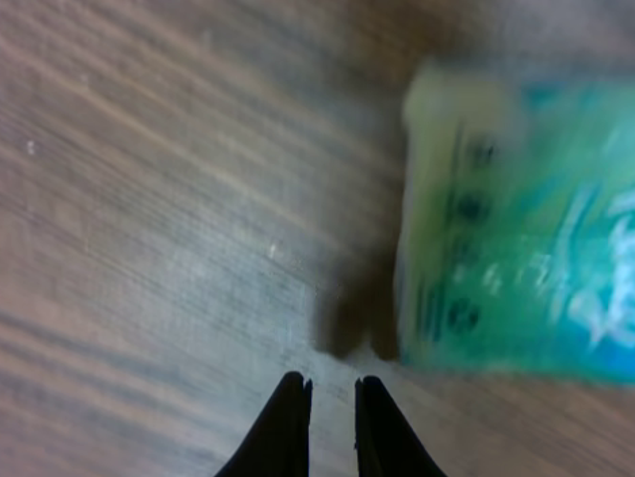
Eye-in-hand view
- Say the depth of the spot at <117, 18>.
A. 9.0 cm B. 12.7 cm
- A. 9.0 cm
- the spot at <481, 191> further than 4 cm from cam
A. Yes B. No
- A. Yes
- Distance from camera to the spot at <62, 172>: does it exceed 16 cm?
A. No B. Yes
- A. No
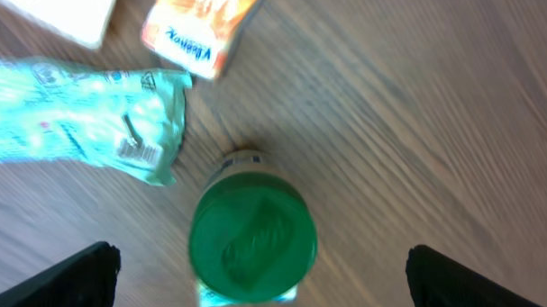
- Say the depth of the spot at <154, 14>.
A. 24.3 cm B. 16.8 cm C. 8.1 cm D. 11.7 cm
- B. 16.8 cm
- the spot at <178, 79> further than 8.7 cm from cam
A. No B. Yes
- B. Yes
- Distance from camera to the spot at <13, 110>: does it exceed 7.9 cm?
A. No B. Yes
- B. Yes
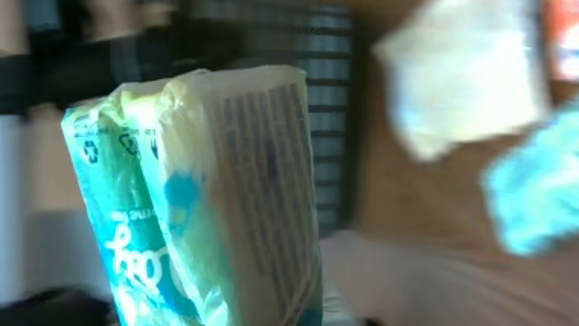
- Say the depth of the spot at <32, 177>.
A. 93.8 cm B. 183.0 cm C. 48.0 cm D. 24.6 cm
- C. 48.0 cm
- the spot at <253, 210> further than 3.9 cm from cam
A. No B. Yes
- B. Yes
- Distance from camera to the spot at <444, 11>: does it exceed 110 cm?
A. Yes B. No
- B. No
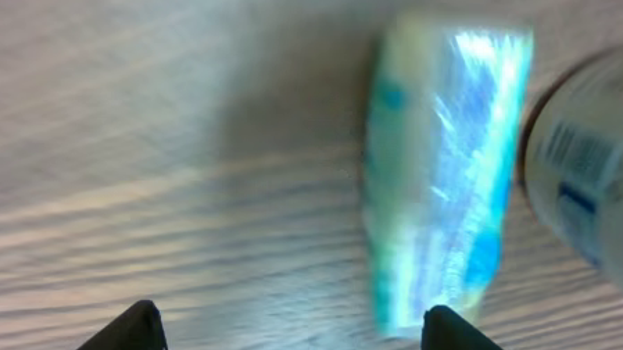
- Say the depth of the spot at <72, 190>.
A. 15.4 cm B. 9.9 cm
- A. 15.4 cm
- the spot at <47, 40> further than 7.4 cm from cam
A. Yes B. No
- A. Yes
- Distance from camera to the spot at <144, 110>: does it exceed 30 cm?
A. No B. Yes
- A. No
